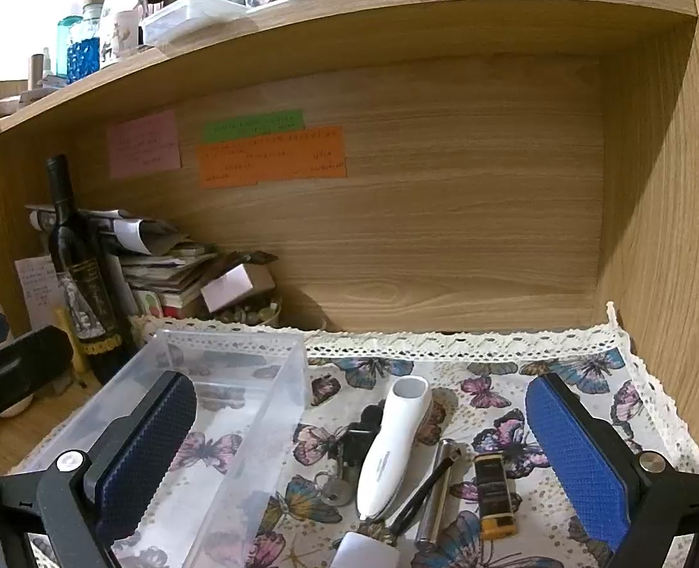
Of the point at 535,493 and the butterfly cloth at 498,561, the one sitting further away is the point at 535,493.
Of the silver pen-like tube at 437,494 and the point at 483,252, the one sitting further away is the point at 483,252.
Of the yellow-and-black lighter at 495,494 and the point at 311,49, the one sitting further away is the point at 311,49.
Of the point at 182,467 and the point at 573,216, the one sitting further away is the point at 573,216.
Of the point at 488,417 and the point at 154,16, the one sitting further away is the point at 488,417.
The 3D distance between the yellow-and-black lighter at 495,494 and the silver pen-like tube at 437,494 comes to 4.2 cm.
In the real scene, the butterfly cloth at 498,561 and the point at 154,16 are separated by 43.6 cm, point to point.
